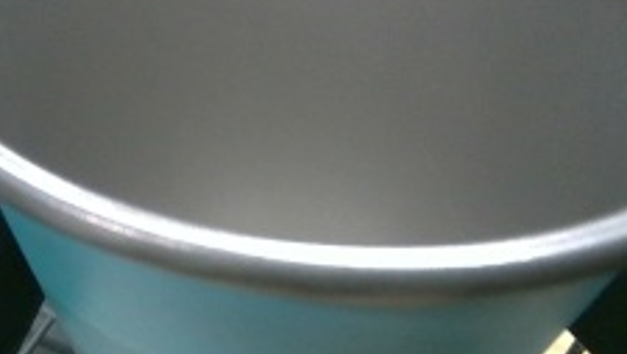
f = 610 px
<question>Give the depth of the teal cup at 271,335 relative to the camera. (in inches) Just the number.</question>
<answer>1.9</answer>
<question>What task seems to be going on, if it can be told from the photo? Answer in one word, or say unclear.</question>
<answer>Unclear</answer>
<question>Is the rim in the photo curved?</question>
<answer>Yes, it is curved.</answer>
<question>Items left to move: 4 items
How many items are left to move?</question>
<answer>4 items</answer>
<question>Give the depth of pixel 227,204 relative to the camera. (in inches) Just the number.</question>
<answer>5.4</answer>
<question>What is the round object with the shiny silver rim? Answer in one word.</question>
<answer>Container</answer>
